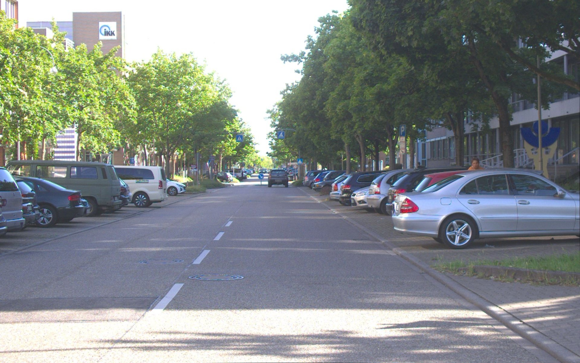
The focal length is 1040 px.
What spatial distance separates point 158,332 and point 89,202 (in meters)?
20.4

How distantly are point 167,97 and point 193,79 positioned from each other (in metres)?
4.20

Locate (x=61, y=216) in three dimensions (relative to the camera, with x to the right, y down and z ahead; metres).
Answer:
(-6.37, 1.07, 29.12)

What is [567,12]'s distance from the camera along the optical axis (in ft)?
84.3

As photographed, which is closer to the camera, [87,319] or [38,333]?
[38,333]

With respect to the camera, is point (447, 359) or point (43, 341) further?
point (43, 341)

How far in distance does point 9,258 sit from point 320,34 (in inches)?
1842

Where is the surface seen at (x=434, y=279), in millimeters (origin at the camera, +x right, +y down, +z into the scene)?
(2134, 1463, 15037)

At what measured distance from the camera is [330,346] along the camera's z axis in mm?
9093

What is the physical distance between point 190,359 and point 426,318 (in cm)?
346

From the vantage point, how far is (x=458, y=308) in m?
11.8

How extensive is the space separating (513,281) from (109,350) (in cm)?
664

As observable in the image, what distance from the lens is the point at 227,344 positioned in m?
9.19

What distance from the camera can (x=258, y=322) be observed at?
10.5 meters

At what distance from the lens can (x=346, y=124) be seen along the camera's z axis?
50.7 meters

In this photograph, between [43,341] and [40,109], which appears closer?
[43,341]

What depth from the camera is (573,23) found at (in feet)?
89.0

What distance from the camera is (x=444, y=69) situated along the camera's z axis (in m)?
34.7

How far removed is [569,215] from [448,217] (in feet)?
7.44

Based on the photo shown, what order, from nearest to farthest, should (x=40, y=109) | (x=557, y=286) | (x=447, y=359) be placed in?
(x=447, y=359) → (x=557, y=286) → (x=40, y=109)

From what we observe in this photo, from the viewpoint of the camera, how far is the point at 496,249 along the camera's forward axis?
19.4m

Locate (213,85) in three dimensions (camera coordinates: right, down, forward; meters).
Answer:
(-5.34, -6.53, 73.77)

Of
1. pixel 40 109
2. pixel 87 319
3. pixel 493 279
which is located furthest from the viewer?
pixel 40 109
